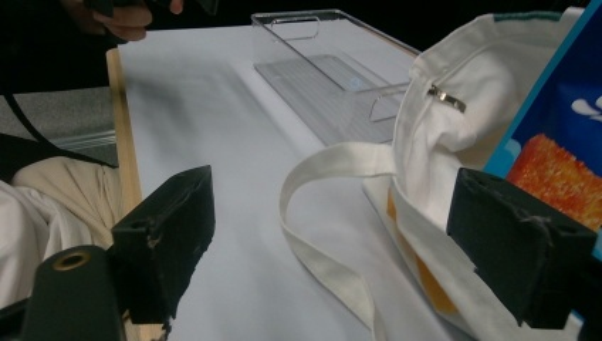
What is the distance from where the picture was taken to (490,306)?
0.145 metres

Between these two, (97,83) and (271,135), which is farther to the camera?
(97,83)

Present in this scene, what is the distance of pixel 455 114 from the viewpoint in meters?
0.266

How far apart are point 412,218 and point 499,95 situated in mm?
170

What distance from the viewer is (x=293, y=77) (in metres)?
0.385

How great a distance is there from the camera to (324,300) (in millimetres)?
216

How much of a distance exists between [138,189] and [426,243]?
0.246 metres

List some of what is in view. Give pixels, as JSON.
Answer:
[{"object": "loose strap", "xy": [293, 208]}]

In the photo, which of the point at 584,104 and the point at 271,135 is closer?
the point at 584,104

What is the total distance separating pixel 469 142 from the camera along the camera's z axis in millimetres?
264

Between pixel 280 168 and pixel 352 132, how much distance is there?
0.083 m

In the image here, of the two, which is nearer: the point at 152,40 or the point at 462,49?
the point at 462,49

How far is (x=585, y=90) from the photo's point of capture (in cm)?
18.5

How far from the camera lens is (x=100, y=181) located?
1.067 feet

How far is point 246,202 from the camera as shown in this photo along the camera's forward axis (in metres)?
0.280

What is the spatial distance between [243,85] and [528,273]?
0.427 metres

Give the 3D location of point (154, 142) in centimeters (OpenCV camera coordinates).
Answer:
(-15.9, -3.0, 33.5)

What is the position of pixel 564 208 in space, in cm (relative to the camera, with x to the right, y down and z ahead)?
(15.9, 2.3, 18.5)
